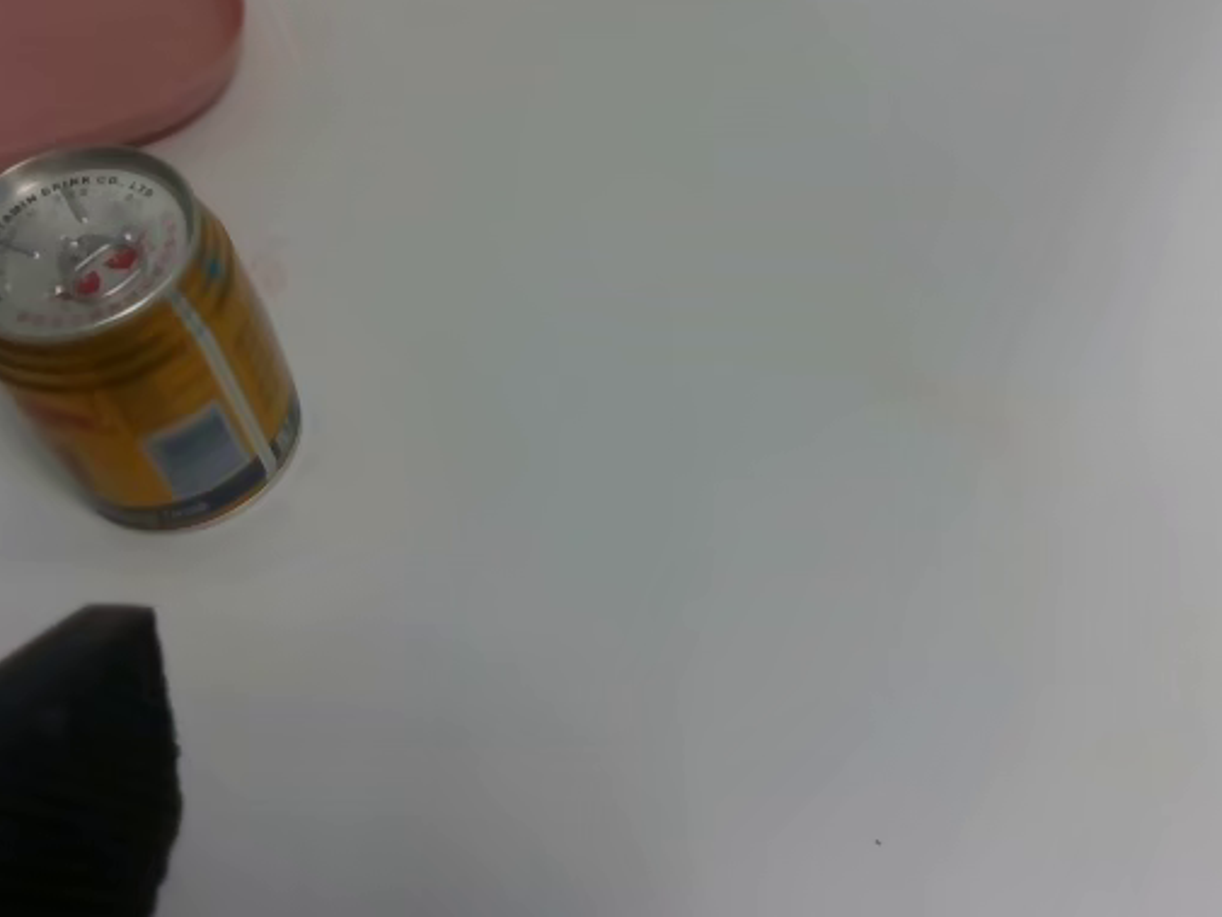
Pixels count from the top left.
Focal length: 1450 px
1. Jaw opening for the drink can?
about 6.1 cm
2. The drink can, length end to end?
about 10.3 cm
